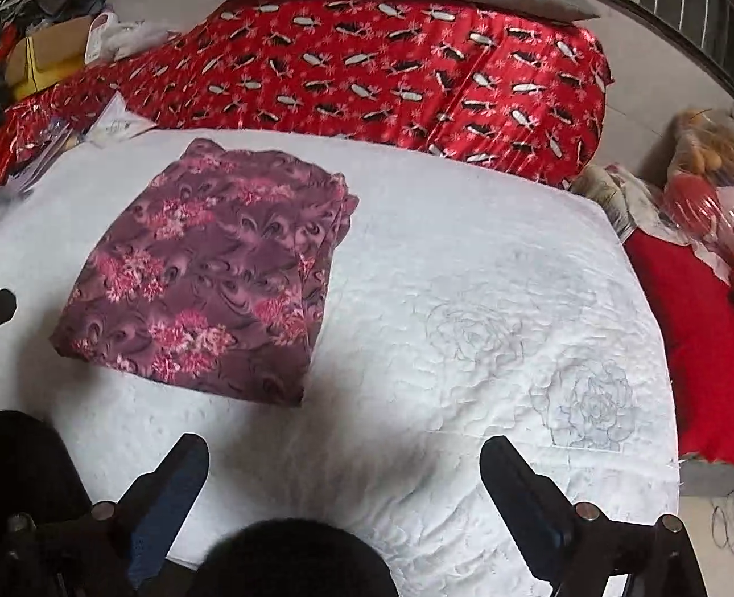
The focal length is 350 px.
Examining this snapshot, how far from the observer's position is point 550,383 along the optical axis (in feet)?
0.789

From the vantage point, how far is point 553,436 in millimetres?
214

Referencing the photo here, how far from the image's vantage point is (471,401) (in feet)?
0.752

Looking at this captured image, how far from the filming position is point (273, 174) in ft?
1.081

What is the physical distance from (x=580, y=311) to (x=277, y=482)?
305 millimetres

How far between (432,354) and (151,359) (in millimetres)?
198

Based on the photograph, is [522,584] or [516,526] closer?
[516,526]

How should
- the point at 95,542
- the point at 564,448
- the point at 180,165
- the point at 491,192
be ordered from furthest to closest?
the point at 491,192
the point at 180,165
the point at 564,448
the point at 95,542

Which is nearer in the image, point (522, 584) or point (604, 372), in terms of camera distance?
point (522, 584)

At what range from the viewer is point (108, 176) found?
441mm

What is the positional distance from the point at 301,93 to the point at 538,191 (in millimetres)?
439

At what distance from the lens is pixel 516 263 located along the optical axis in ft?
1.110

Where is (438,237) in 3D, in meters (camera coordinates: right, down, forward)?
(0.073, -0.063, 0.350)

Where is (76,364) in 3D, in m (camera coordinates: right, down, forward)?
(-0.231, 0.047, 0.203)

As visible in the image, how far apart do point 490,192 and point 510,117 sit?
20.6 cm

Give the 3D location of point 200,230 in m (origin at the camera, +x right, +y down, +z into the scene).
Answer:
(-0.134, -0.058, 0.258)

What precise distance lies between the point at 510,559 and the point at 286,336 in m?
0.214

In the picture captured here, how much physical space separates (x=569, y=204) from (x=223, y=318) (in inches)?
20.07

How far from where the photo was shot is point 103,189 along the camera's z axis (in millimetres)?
409

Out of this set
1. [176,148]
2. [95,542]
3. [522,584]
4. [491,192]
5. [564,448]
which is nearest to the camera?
[95,542]

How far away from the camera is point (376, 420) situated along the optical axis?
213 millimetres

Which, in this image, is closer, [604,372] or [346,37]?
[604,372]

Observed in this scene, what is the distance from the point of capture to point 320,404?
21.5 centimetres
